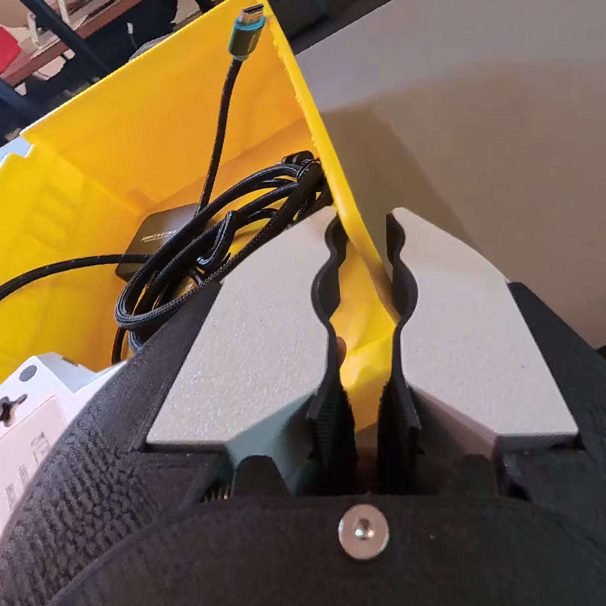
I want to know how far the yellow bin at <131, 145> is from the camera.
About 0.340 meters

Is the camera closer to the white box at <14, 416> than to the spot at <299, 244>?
No

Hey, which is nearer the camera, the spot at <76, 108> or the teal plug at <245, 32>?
The teal plug at <245, 32>

